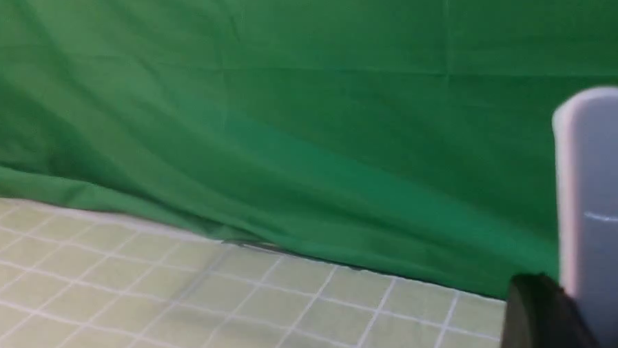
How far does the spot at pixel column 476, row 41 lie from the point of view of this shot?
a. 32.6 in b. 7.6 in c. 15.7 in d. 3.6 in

c.

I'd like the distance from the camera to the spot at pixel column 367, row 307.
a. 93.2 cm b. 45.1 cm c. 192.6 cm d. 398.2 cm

b.

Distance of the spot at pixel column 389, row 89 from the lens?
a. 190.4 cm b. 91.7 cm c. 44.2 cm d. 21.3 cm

c.

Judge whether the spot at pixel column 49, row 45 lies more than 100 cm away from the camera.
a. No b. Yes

a.

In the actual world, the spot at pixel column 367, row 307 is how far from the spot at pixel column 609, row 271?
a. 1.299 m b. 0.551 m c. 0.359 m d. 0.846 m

c.

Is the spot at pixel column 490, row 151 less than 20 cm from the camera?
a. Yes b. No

b.

